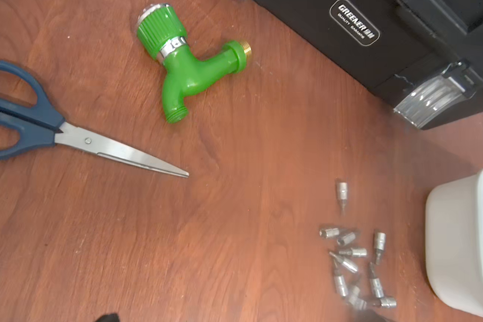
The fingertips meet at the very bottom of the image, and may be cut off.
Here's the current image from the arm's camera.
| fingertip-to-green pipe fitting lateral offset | 4.1 cm to the left. |
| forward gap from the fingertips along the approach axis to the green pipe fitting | 16.6 cm. |
